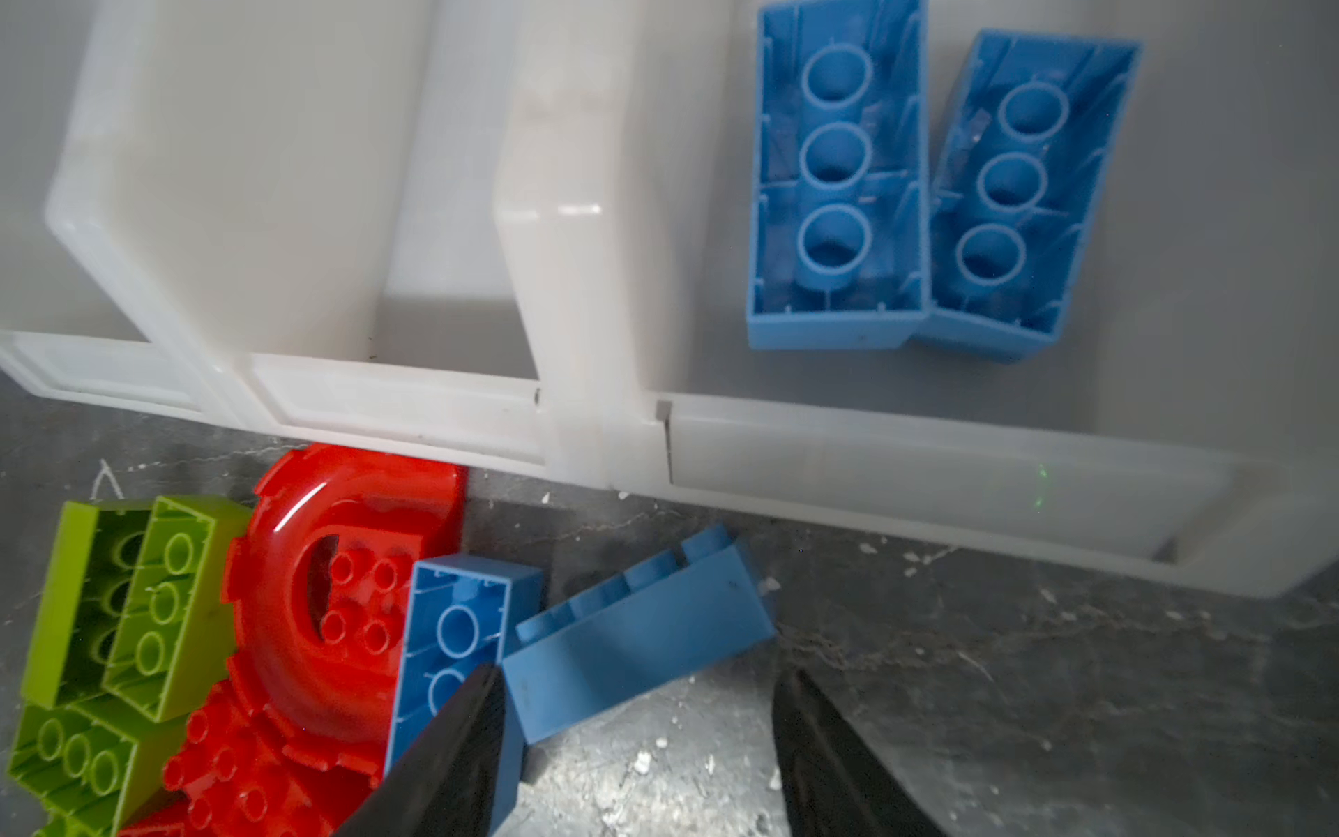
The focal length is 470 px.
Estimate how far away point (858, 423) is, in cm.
8.8
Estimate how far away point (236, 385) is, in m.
0.133
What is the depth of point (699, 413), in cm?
9.6
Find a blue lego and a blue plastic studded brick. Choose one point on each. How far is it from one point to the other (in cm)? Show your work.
Blue lego: pixel (839, 245), depth ≈ 9.3 cm
Blue plastic studded brick: pixel (657, 623), depth ≈ 10.6 cm
Gap in the image plane ≈ 8.3 cm
Depth gap = 10.6 - 9.3 = 1.3 cm
Distance = √(gap in the image plane² + depth gap²) = √(8.3² + 1.3²) = 8.4 cm
